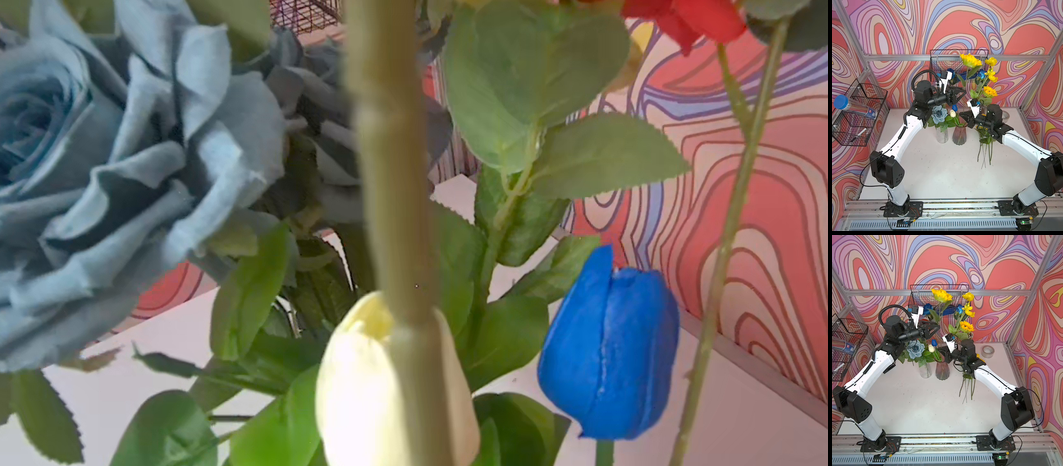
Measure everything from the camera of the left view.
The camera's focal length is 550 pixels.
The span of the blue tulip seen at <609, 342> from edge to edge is 3 centimeters.
